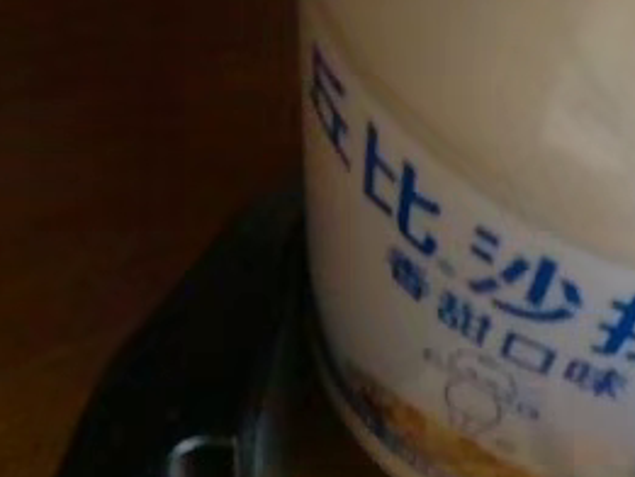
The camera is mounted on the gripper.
the spot at pixel (315, 298) distance from lens: 3 inches
the spot at pixel (69, 451) camera depth: 3 inches
the spot at pixel (249, 310) depth (from camera): 3 inches
the spot at pixel (541, 47) z distance from camera: 2 inches
